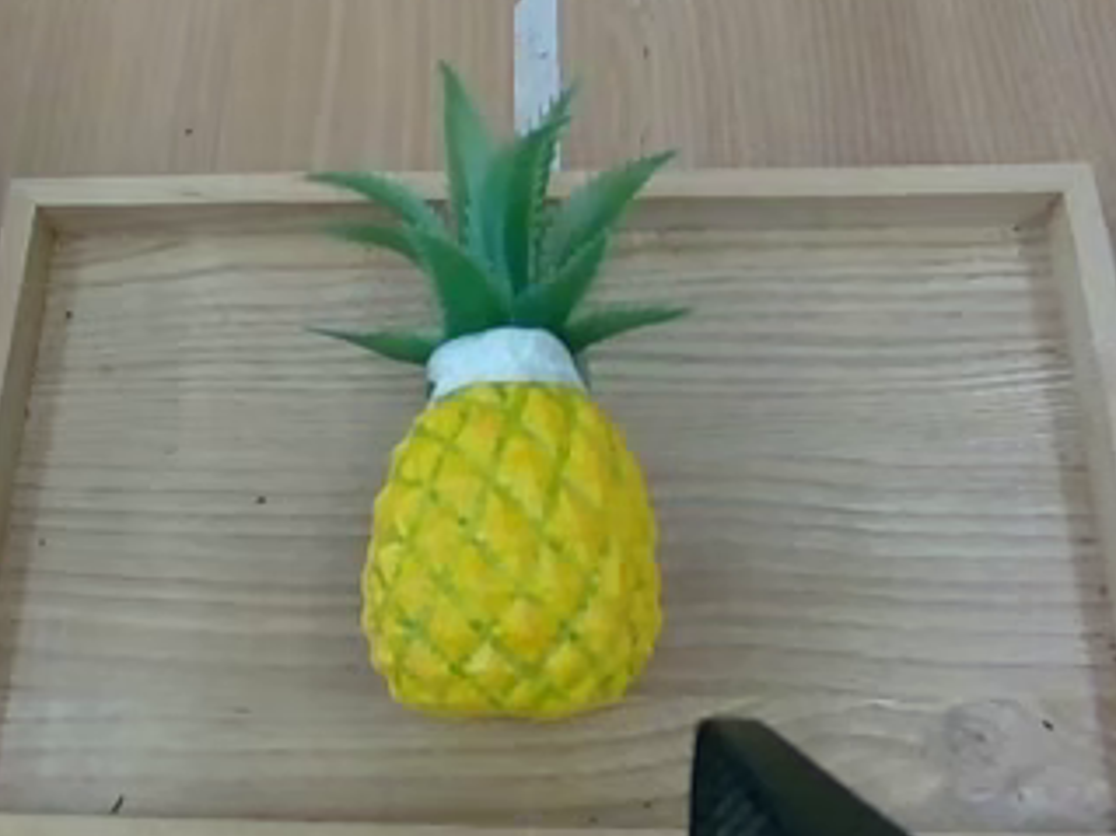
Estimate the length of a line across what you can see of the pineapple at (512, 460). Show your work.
True size ~ 11.3 cm
Edges: (491, 142), (529, 714)
Size in the image = sqrt((529 - 491)**2 + (714 - 142)**2) = 573 px
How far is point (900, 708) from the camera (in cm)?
28.1
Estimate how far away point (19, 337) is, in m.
0.320
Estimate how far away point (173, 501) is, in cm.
31.3
